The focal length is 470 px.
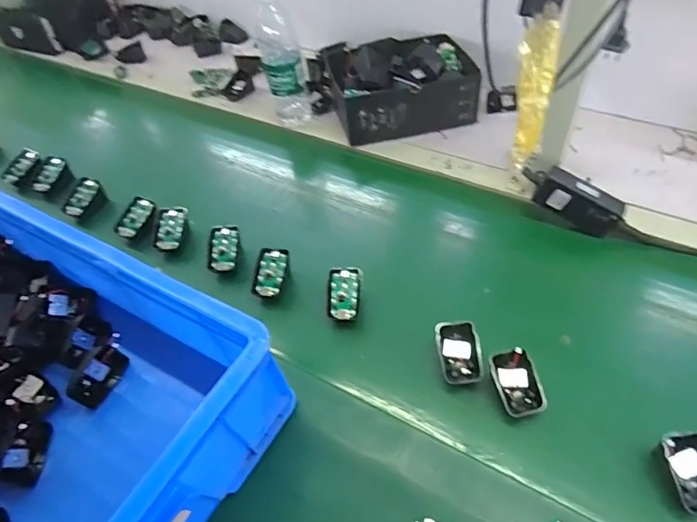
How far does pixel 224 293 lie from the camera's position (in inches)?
26.44

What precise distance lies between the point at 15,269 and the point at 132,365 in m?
0.243

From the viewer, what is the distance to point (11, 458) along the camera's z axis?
49.4 centimetres

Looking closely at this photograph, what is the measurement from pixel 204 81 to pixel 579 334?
35.87 inches

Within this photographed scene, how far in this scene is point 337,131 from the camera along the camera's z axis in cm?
94.3

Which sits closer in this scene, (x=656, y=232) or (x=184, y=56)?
(x=656, y=232)

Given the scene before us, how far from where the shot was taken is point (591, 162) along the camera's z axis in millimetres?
747

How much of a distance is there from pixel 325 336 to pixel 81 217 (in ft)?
1.585

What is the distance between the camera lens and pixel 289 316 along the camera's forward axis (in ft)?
2.061

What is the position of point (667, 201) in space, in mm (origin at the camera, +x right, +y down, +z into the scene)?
(455, -84, 649)

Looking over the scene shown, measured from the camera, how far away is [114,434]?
0.534 metres

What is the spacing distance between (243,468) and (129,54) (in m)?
1.108

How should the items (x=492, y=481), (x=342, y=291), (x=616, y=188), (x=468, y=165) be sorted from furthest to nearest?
(x=468, y=165) → (x=616, y=188) → (x=342, y=291) → (x=492, y=481)

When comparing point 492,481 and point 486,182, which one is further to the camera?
point 486,182

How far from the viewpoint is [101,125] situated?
163.3 centimetres

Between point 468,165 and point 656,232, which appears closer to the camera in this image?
point 656,232

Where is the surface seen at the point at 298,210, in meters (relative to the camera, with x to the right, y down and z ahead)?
(-0.080, -0.079, 0.775)

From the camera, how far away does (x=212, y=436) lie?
0.396 m

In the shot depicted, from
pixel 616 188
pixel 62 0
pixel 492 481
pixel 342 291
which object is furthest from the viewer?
pixel 62 0

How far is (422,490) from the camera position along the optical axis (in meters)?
0.440

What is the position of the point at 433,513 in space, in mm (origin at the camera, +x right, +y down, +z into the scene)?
(81, 242, 426)

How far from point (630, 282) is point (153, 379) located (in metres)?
0.672

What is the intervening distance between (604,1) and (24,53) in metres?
1.405
